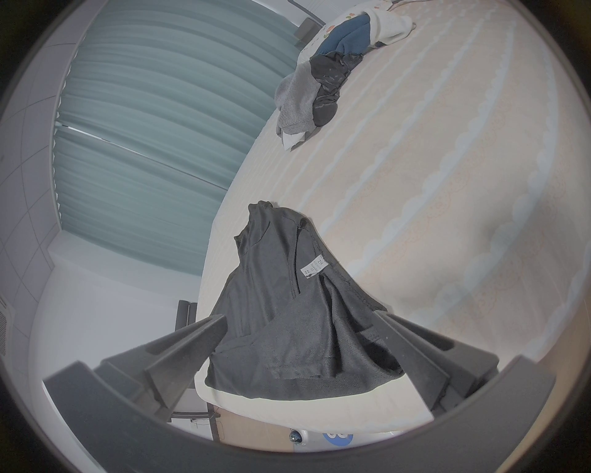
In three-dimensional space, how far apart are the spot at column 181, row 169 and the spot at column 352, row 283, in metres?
I'd say 1.757 metres.

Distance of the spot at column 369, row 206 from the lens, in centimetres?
The spot at column 369, row 206 sits about 16.6 centimetres away.

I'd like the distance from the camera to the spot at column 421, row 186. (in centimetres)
Roughly 12.2 centimetres.

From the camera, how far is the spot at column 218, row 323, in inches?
Depth: 3.1 inches.

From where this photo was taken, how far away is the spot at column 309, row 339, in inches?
Maybe 5.9 inches.

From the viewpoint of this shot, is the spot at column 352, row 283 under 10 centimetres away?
no

